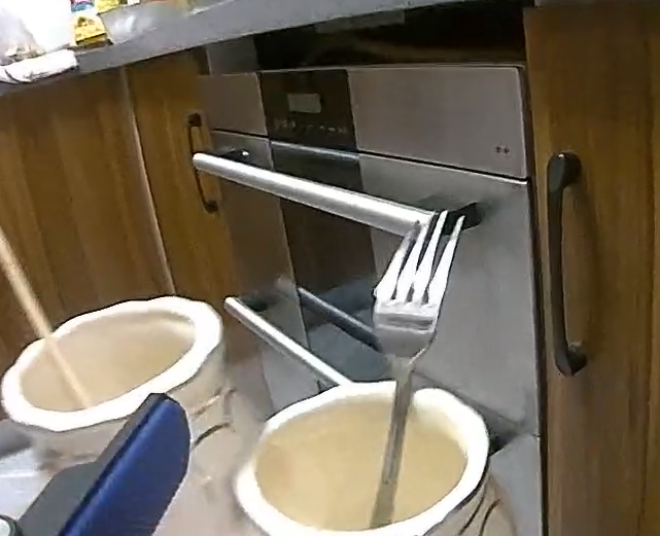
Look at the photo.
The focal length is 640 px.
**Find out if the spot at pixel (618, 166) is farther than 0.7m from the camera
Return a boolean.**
False

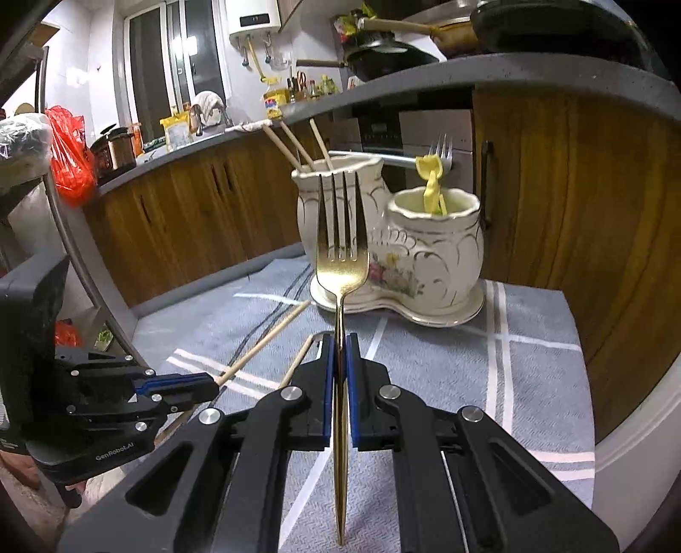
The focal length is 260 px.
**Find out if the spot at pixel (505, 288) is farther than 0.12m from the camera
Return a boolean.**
True

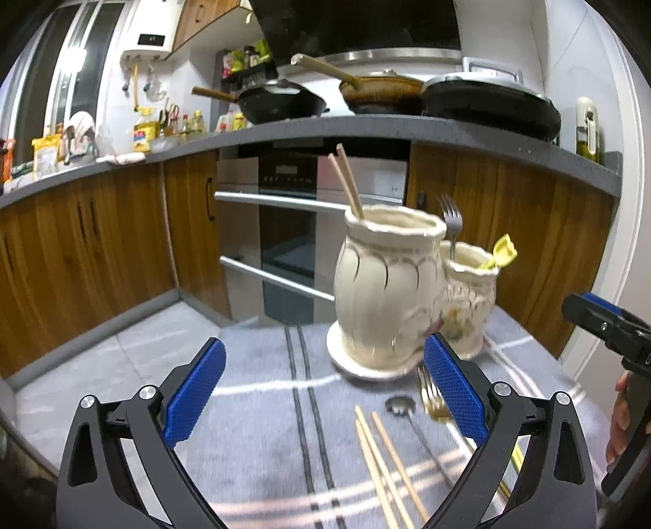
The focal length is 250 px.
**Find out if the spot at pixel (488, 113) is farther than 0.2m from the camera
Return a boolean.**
True

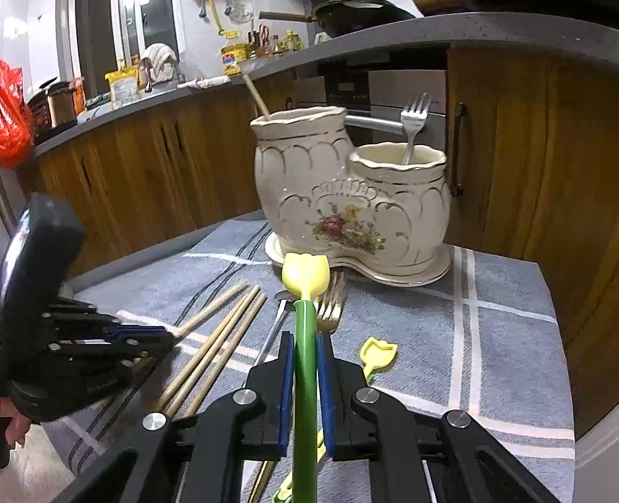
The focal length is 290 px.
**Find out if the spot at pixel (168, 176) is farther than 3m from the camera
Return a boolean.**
False

